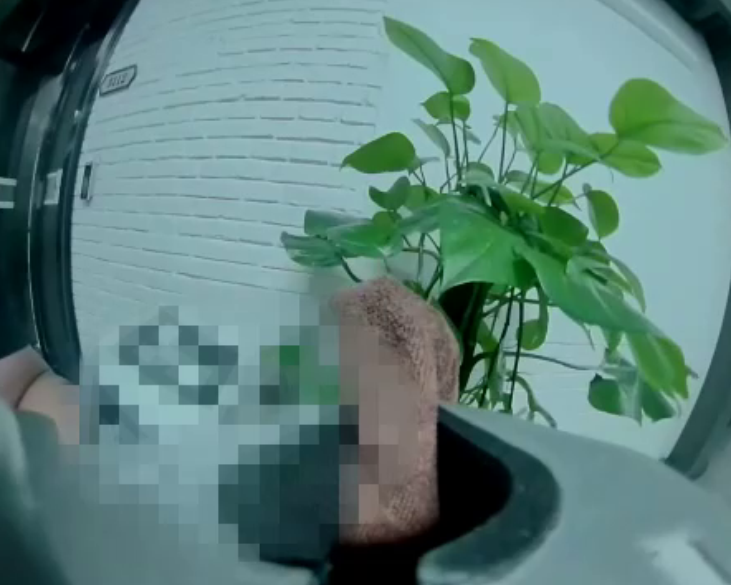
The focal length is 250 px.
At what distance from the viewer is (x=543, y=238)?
0.188 m

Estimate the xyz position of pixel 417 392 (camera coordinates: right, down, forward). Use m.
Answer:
(0.018, 0.037, 0.086)

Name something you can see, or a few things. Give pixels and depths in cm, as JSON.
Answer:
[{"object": "cloth", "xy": [397, 395], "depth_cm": 8.5}, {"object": "plant", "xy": [526, 228], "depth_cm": 20.4}]

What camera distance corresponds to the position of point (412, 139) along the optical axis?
61.9 centimetres

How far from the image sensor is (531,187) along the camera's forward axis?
35.2 cm

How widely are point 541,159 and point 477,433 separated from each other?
1.432 ft

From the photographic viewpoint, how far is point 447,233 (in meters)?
0.162

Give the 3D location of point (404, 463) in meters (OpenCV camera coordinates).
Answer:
(0.011, 0.056, 0.073)

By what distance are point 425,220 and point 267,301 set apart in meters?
0.628

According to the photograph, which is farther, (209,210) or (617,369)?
(209,210)

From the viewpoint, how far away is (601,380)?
31.0 cm

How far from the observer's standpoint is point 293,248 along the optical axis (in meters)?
0.404

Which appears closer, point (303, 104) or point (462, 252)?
point (462, 252)

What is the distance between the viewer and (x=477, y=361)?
379mm

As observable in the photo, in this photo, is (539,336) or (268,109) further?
(268,109)

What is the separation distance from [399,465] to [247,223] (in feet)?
2.522

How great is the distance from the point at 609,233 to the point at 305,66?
0.901 metres

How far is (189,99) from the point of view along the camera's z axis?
630 millimetres
